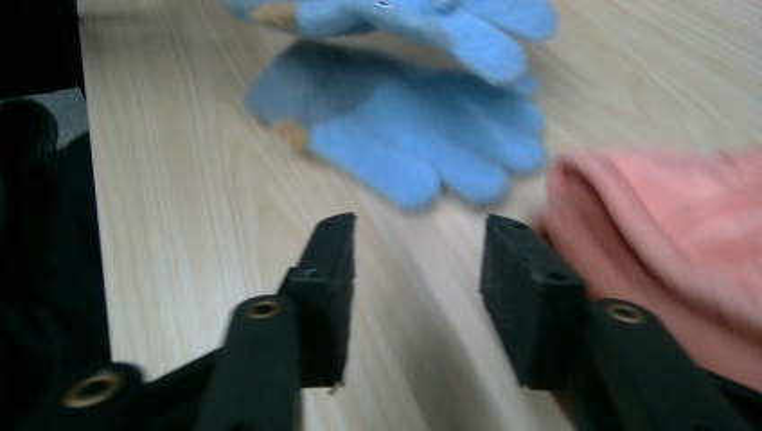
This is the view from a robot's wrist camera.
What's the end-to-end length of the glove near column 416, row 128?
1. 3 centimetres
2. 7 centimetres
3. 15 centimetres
3. 15 centimetres
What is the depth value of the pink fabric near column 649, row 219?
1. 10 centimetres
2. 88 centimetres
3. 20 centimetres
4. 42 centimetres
1. 10 centimetres
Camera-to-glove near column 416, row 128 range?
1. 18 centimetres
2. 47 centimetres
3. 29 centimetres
1. 18 centimetres
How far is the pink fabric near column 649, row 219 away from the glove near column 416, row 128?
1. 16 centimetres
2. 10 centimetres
2. 10 centimetres
